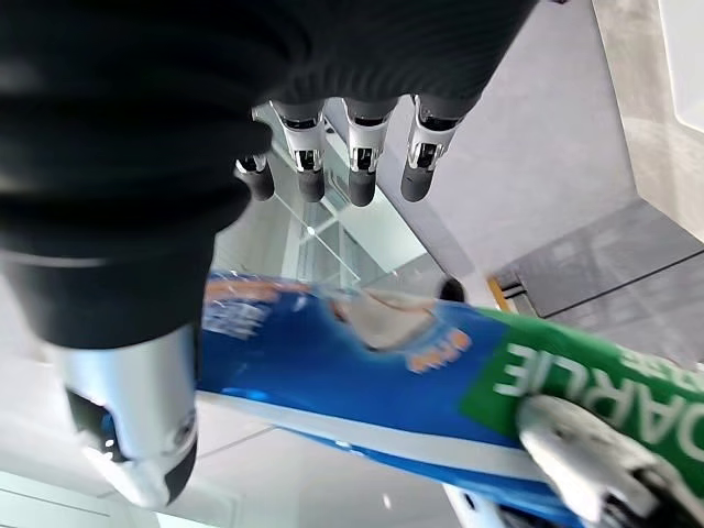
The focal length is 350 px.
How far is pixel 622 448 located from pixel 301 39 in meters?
0.12

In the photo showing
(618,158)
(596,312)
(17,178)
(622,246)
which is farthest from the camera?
(596,312)

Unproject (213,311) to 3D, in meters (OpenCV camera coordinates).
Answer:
(-0.046, 0.012, 0.132)

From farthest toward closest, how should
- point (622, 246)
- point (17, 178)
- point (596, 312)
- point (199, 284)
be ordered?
point (596, 312) > point (622, 246) > point (199, 284) > point (17, 178)

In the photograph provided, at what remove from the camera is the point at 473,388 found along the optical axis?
11.8 cm

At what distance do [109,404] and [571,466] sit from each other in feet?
0.35

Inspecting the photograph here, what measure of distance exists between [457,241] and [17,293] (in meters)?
0.62

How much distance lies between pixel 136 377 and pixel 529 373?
0.392ft

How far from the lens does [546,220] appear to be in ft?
1.88

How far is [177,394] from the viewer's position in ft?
0.25

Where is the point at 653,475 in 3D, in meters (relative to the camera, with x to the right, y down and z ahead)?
(0.072, 0.044, 0.077)

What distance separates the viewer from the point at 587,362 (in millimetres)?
122

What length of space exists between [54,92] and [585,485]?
12.5cm

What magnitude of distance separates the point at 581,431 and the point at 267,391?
90 millimetres

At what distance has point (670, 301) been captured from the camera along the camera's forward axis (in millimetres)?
680

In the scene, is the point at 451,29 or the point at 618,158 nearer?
the point at 451,29

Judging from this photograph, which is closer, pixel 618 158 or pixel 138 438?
pixel 138 438

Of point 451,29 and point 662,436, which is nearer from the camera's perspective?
point 451,29

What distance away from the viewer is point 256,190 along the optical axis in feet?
0.51

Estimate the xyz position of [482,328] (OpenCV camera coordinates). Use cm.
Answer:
(5.7, 1.9, 13.5)

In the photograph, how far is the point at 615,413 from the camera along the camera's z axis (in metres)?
0.11

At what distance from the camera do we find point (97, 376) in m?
0.06

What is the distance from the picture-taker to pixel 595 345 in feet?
0.42
